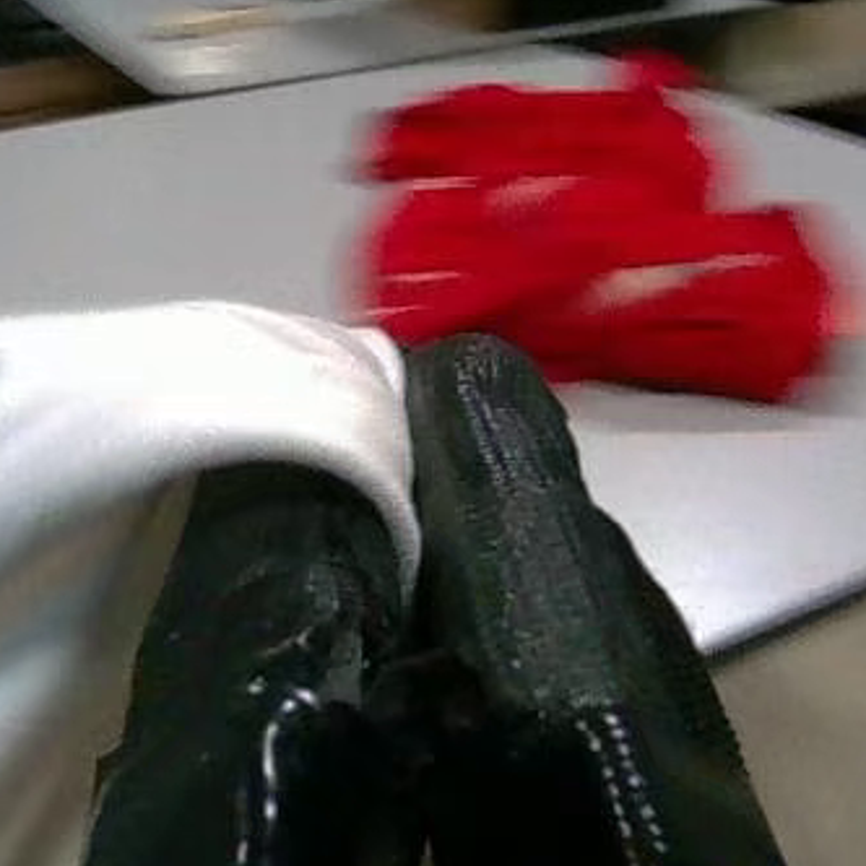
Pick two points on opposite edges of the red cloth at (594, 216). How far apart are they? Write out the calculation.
Physical span: about 21.0 cm
Edges: (398, 196), (804, 238)
Span in pixels = sqrt((804 - 398)^2 + (238 - 196)^2) = 408 px
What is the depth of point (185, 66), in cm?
98.5
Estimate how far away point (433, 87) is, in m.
0.900
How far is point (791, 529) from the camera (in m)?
0.379
